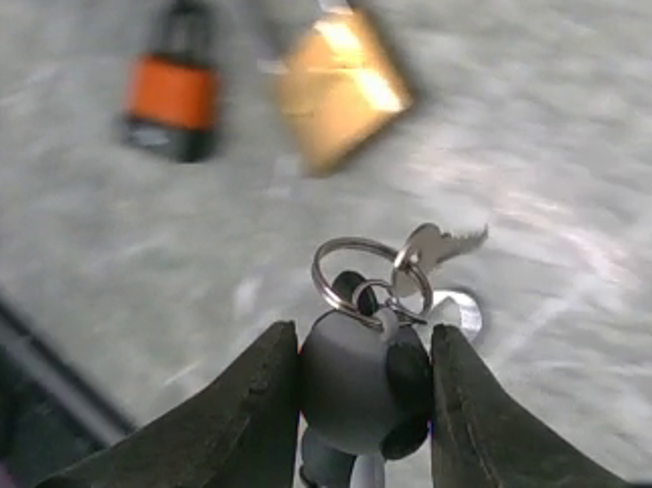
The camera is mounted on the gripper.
1. Determine whether the orange padlock @ 169,120 must move left or right to become horizontally centred in the image.
right
2. Which way, left or right, should the brass padlock @ 341,90 be dragged across the image to reach the orange padlock @ 169,120?
left
3. In the wrist camera's frame, what's the left/right, up/down and forward/back translation from the silver key @ 430,246 to the brass padlock @ 341,90?
left 3 centimetres, up 6 centimetres, forward 12 centimetres
4. Image-space vertical direction needed to move the silver key onto the orange padlock @ 169,120: up or down?
up
5. The orange padlock @ 169,120 stays put while the silver key is moved to it. Is that move closer to the camera or farther from the camera?
farther
